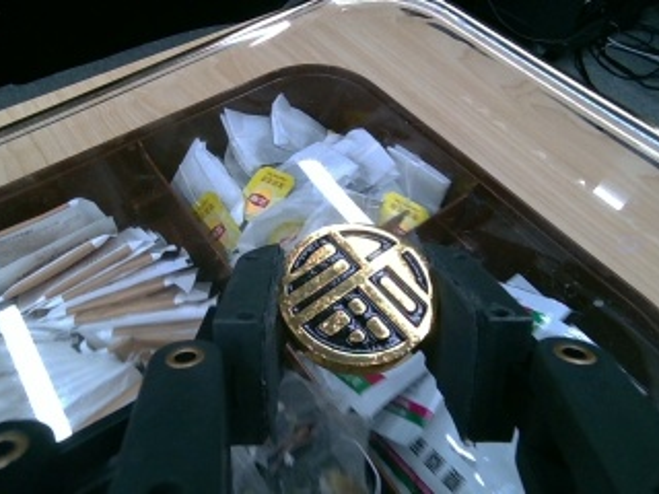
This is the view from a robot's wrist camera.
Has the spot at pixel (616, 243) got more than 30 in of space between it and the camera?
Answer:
no
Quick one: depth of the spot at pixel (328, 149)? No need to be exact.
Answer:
10 in
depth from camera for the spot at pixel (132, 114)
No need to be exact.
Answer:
13 in
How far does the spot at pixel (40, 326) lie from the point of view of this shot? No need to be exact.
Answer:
7 in
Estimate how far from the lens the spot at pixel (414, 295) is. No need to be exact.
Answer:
4 in
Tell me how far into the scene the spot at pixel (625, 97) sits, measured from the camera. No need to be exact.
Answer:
57 in
